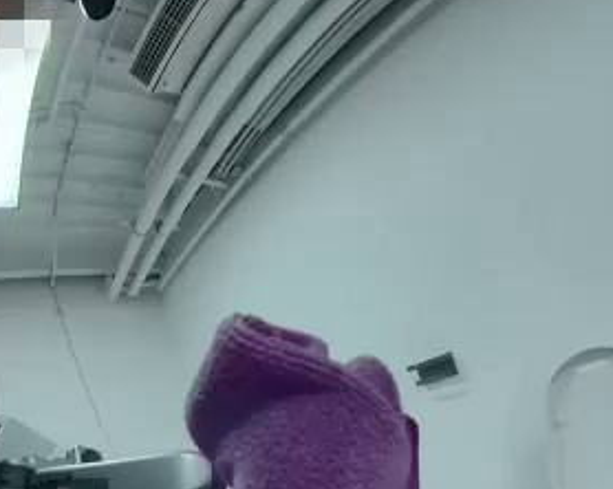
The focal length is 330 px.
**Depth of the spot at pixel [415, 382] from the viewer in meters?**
Approx. 1.27 meters

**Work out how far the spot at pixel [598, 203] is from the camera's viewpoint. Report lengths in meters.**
Approx. 0.93 meters

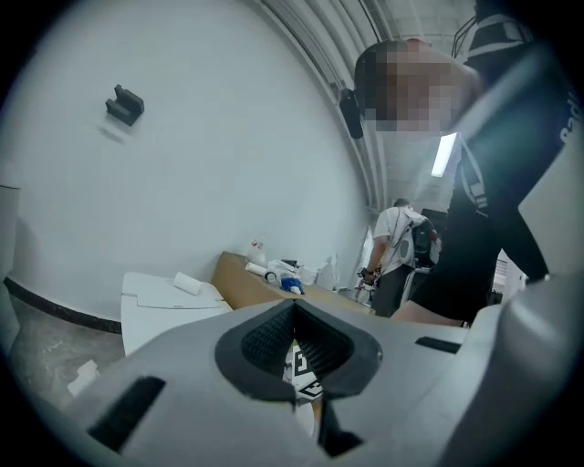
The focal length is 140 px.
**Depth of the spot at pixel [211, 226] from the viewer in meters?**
Approx. 0.71 meters

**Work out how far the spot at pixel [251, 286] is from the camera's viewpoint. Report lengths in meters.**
Approx. 0.54 meters

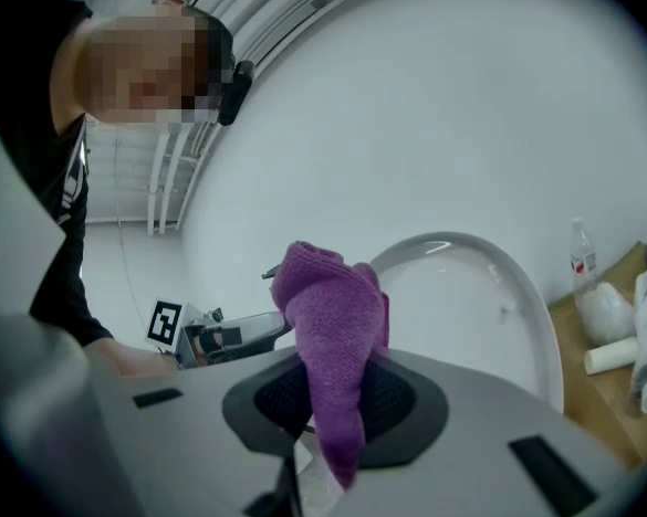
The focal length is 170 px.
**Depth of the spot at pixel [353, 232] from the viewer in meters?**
Approx. 0.58 meters

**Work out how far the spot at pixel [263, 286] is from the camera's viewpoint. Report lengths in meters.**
Approx. 0.90 meters

